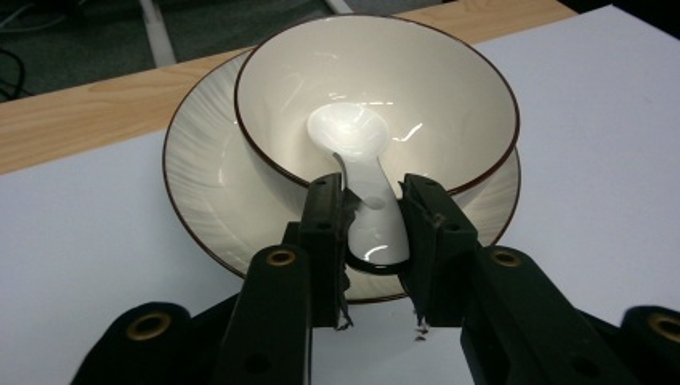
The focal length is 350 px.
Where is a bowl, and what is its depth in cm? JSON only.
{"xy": [384, 63], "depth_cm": 18.2}
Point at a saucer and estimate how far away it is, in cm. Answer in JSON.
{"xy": [236, 201], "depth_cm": 18.0}
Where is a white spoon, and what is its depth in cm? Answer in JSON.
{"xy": [345, 127], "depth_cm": 17.8}
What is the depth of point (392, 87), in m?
0.19
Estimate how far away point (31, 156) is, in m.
0.23
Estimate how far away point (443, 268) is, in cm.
7.8
